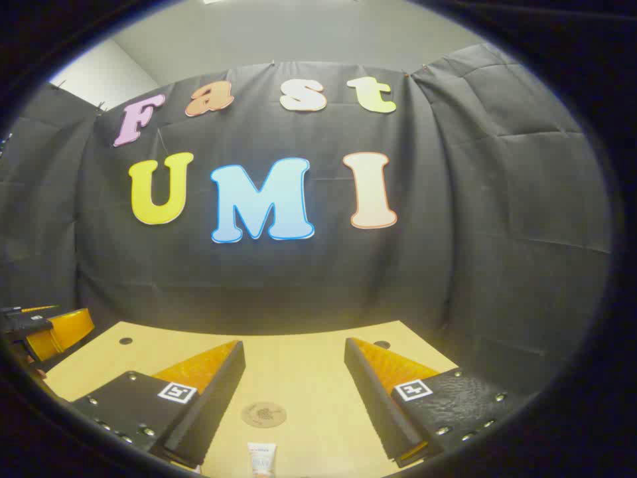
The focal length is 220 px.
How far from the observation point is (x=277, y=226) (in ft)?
2.052

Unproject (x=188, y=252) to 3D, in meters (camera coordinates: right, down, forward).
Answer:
(-0.408, 0.047, 0.581)

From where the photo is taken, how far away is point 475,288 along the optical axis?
61.3cm

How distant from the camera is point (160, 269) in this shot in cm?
56.2

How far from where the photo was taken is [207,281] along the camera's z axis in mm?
596

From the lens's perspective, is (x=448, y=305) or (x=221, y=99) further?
(x=448, y=305)

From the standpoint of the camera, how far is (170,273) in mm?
570

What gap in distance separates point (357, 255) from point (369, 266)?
0.063 m

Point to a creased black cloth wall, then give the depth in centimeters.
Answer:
[468,232], 66.0 centimeters

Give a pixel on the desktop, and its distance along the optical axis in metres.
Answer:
(295, 372), 0.450 metres

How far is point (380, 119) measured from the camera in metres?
0.666

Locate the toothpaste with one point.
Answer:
[261,458]

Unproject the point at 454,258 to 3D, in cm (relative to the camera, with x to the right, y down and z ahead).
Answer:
(55.6, 8.5, 73.6)

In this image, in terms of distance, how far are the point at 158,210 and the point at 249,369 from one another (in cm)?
63.6

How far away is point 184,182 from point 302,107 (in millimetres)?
506

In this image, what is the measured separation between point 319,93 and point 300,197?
47.9 centimetres

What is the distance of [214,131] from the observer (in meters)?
0.574

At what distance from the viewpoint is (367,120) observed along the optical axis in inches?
25.86

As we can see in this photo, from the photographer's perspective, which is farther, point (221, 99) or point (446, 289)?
point (446, 289)
